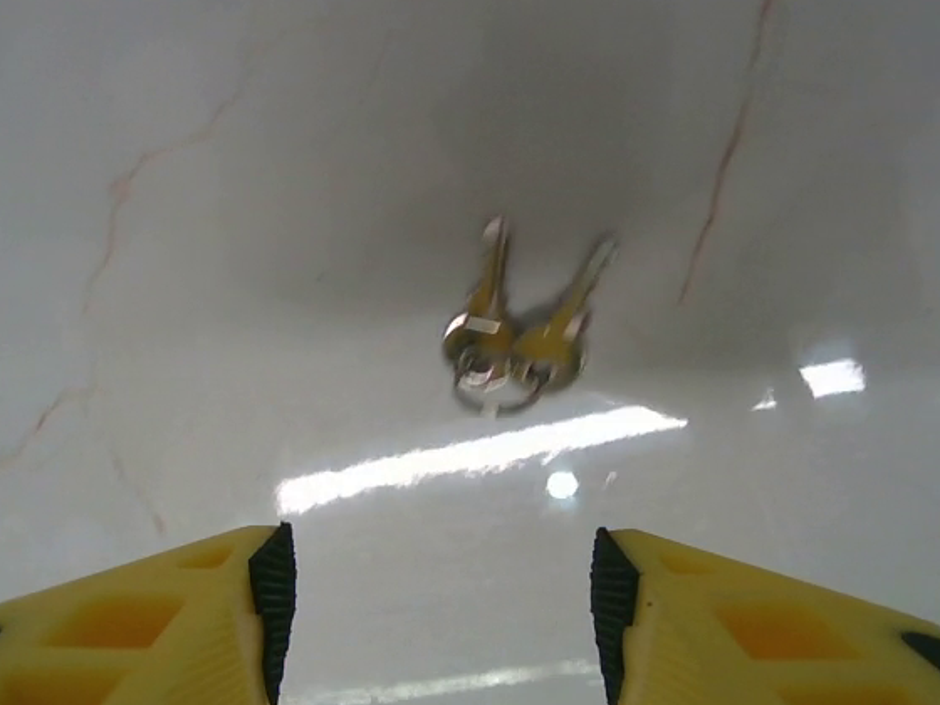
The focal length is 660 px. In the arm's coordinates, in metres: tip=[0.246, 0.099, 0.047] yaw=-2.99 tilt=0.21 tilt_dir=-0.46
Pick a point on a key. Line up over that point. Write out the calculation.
Key: at (548, 353)
Spot straight below the gripper: (475, 440)
Gap right in the picture: about 0.012 m
Gap up in the picture: about 0.019 m
Picture right, in the arm's axes = (cos(yaw), sin(yaw)) = (cos(-2.99), sin(-2.99)) = (-0.989, -0.151)
Picture up, in the arm's axes = (-sin(yaw), cos(yaw)) = (0.151, -0.989)
Move = gap right * picture right + gap up * picture up = 0.012 * (-0.989, -0.151) + 0.019 * (0.151, -0.989) = (-0.009, -0.021) m
New position = tip + move = (0.246, 0.099) + (-0.009, -0.021) = (0.237, 0.078) m
Length of the move = sqrt((-0.009)^2 + (-0.021)^2) = 0.023 m
Lined up before moving (within 0.02 m)? 0.023 >= 0.02, so no
